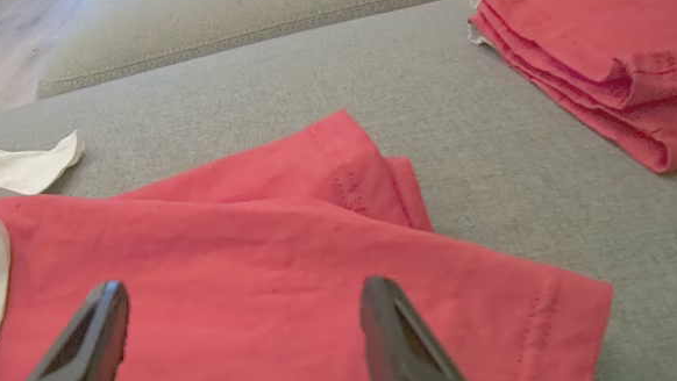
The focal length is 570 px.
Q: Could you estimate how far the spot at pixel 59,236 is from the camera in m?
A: ~0.195 metres
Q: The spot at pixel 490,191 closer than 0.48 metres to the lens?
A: yes
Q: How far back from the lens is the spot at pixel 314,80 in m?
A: ~0.341 metres
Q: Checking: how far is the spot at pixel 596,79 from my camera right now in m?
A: ~0.257 metres
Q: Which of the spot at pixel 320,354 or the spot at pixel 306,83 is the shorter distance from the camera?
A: the spot at pixel 320,354
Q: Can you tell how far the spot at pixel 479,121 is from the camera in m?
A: ~0.276 metres
